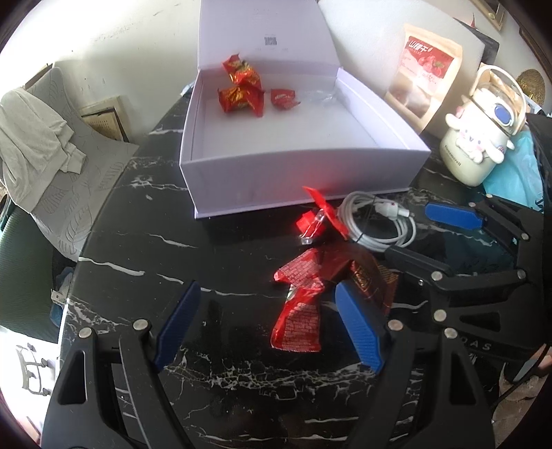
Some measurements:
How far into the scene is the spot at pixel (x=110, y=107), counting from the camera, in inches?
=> It's 22.4 inches away.
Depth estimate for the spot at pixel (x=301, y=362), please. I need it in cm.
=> Roughly 11.6 centimetres from the viewpoint.
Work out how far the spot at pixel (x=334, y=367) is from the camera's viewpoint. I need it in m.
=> Maybe 0.113 metres.
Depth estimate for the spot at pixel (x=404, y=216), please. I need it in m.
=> I'd say 0.161 metres.
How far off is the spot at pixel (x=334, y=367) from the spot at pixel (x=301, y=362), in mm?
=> It comes to 24 millimetres.
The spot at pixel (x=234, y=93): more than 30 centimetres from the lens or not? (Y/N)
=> N
